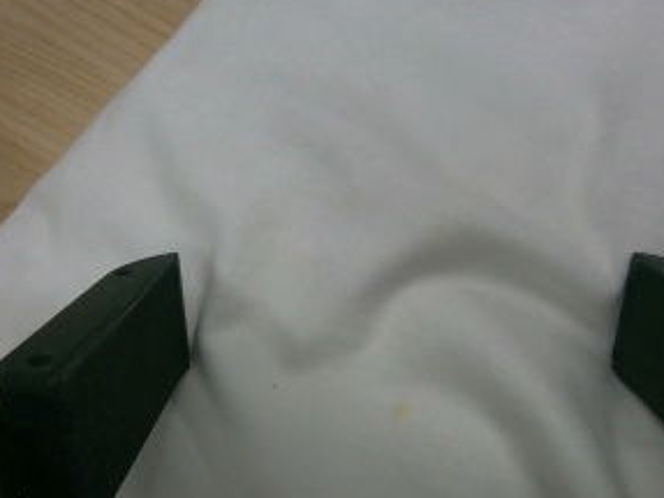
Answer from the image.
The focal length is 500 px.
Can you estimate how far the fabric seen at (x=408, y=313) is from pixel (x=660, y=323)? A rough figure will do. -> 39 millimetres
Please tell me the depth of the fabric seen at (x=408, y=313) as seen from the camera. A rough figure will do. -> 86 millimetres
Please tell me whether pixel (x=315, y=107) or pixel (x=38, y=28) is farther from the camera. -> pixel (x=38, y=28)
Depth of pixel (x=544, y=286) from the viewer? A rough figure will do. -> 85 millimetres
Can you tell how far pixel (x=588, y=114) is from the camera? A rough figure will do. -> 94 millimetres
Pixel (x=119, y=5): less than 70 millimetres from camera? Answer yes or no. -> no
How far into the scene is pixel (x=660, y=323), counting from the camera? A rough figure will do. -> 74 millimetres
